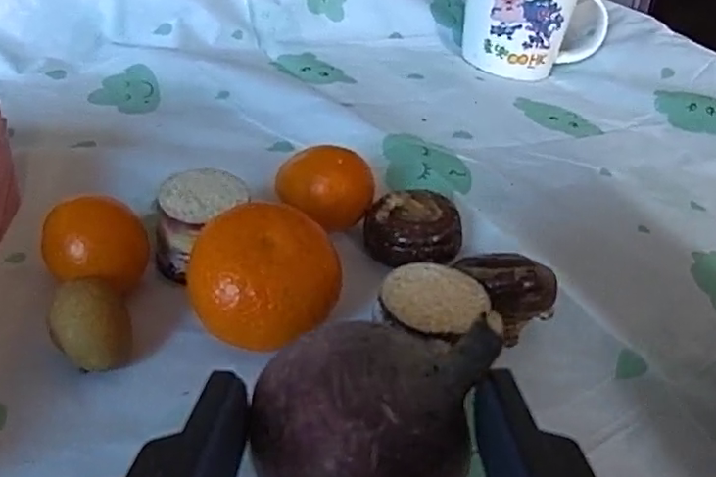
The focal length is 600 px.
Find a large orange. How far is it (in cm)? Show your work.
Position in the image: (265, 277)
Edges: (196, 312), (327, 237)
Span in pixels = √((327 - 196)² + (312 - 237)²) = 151 px
True span ≈ 4.5 cm
Depth = focal length · true span / span in pixels = 600 · 4.5 / 151 = 17.9 cm
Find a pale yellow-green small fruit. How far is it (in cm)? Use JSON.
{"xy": [91, 322], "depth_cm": 15.6}
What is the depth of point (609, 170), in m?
0.328
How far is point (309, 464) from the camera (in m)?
0.102
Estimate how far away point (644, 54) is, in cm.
44.2
